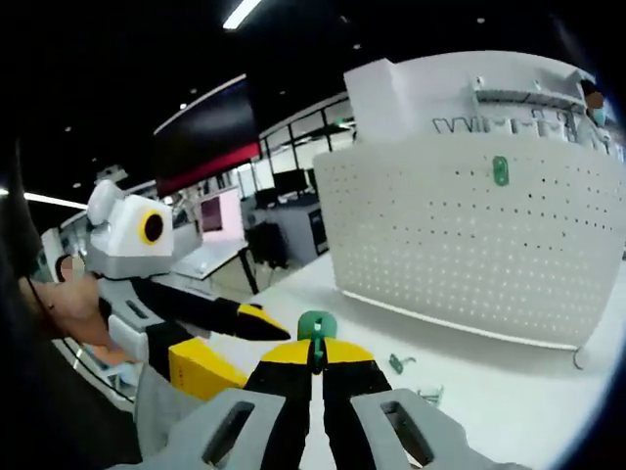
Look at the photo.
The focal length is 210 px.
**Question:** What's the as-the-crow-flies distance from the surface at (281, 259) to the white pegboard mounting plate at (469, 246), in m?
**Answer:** approximately 2.68 m

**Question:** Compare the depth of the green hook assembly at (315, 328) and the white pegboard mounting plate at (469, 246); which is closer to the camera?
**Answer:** the green hook assembly

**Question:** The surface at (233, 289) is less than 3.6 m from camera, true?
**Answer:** yes

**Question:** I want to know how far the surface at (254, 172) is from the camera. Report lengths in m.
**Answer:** approximately 5.27 m

